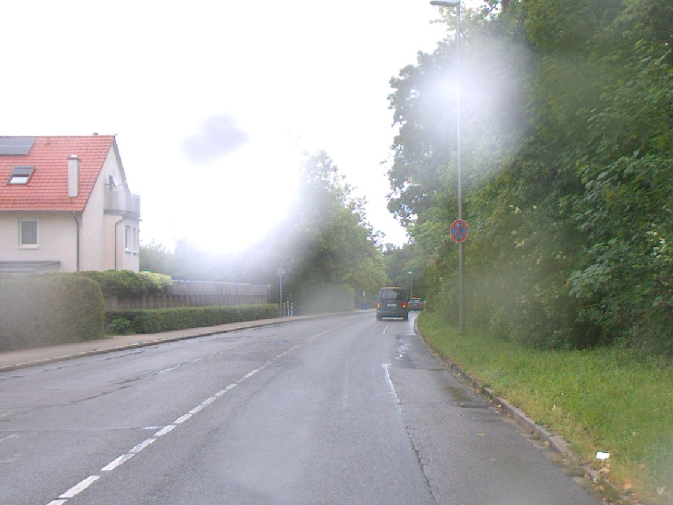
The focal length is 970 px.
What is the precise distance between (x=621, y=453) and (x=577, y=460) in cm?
38

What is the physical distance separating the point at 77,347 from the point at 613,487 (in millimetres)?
23136

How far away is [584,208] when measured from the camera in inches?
681

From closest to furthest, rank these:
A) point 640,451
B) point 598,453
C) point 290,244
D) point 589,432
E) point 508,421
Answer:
point 640,451 → point 598,453 → point 589,432 → point 508,421 → point 290,244

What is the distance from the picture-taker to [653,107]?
545 inches

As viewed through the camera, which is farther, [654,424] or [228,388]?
[228,388]

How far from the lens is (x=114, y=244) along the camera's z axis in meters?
53.0

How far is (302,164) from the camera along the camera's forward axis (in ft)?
241

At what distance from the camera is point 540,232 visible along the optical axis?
1831 centimetres

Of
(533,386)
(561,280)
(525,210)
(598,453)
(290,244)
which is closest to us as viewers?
(598,453)

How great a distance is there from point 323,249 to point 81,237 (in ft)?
93.4

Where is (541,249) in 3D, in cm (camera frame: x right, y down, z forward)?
(388, -6, 1826)

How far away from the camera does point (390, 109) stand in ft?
179

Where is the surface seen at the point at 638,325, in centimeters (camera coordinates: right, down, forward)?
(537, 123, 1702)

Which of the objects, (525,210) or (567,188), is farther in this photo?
(525,210)

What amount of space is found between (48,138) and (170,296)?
15.7 metres

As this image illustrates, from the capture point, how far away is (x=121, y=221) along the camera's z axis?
53119 millimetres

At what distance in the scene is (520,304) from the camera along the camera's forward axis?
63.4 feet

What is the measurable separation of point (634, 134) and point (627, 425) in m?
6.29

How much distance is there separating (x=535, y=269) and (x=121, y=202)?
41.5 m

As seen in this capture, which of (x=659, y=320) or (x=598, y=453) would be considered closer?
(x=598, y=453)

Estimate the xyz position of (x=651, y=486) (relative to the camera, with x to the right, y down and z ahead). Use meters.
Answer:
(2.37, 1.67, 7.17)

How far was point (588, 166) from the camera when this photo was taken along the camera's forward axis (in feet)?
55.3
